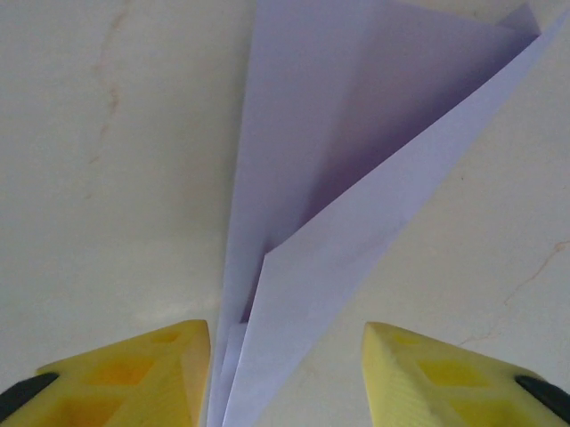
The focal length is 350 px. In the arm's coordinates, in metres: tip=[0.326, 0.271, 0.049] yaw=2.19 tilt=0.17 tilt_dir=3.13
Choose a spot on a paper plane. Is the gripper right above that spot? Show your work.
Paper plane: at (356, 178)
Spot straight below the gripper: (278, 278)
Offset right in the picture ≈ 0.026 m
Offset up in the picture ≈ 0.036 m
Picture right, in the arm's axes = (cos(yaw), sin(yaw)) = (cos(2.19), sin(2.19)) = (-0.580, 0.814)
Picture up, in the arm's axes = (-sin(yaw), cos(yaw)) = (-0.814, -0.580)
Move = offset right · picture right + offset up · picture up = 0.026 · (-0.580, 0.814) + 0.036 · (-0.814, -0.580) = (-0.044, 0.000) m
New position = tip + move = (0.326, 0.271) + (-0.044, 0.000) = (0.282, 0.271) m
Distance to move = √((-0.044)² + 0.000²) = 0.044 m
Lined up (within 0.02 m)? 0.044 ≥ 0.02, so no
